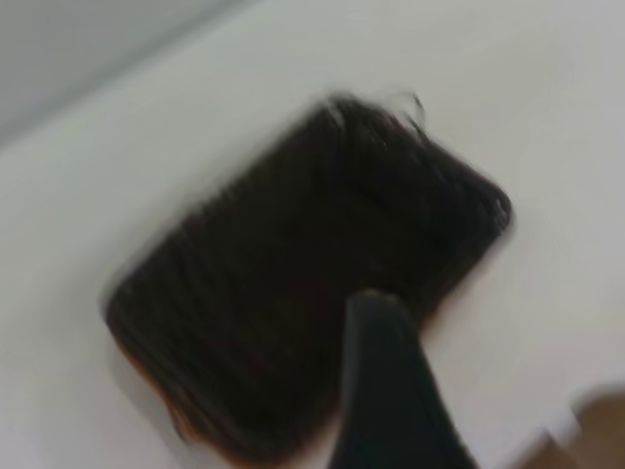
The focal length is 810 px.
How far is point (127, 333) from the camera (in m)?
0.642
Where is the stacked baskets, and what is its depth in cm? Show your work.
Pixel: (309, 269)
Opposite edges: (169, 406), (433, 142)
Span in pixels = √((433 − 169)² + (406 − 142)²) = 373 px
Physical span ≈ 31.9 cm
Depth = focal length × physical span ÷ span in pixels = 810 × 31.9 ÷ 373 = 69.3 cm
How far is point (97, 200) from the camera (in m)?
0.846
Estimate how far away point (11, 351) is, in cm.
75.6
